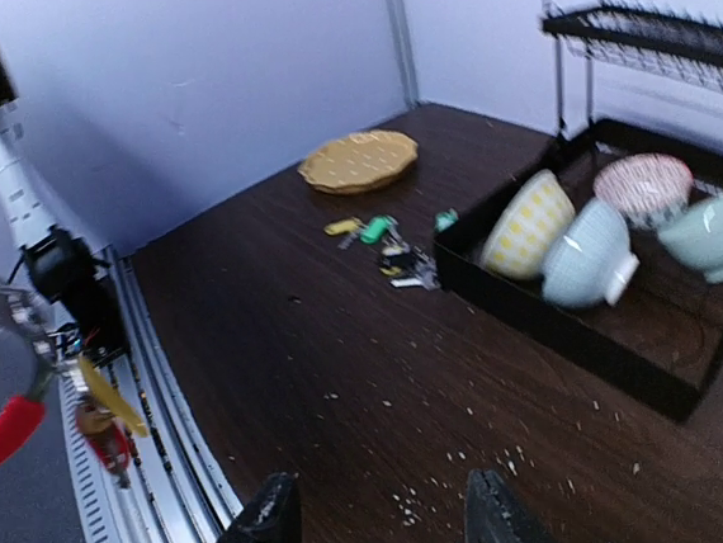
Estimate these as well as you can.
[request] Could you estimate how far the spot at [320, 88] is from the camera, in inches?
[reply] I'd estimate 32 inches.
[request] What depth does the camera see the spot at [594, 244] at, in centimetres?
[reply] The camera is 31 centimetres from the spot at [594, 244].
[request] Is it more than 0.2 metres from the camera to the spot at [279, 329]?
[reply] Yes.
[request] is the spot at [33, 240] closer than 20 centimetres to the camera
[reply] No.
